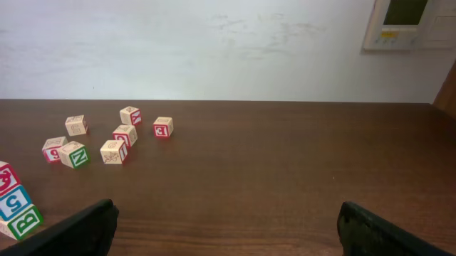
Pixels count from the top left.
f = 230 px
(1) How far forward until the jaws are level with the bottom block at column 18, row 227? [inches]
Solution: Close to 4.6 in.
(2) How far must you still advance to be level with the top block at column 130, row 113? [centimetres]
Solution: About 38.2 cm, forward only.
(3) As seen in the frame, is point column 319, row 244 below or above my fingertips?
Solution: Point column 319, row 244 appears below the fingertips in the frame.
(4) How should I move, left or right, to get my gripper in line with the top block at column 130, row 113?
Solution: From what I can see, left.
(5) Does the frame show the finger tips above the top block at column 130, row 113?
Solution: No.
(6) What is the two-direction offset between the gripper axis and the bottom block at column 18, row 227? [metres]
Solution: The gripper should go 0.238 m to the left and 0.141 m down.
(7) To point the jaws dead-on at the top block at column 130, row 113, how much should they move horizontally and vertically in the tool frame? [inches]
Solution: To center the top block at column 130, row 113 on the tool axis, the gripper moves 8.0 in to the left and 4.1 in down.
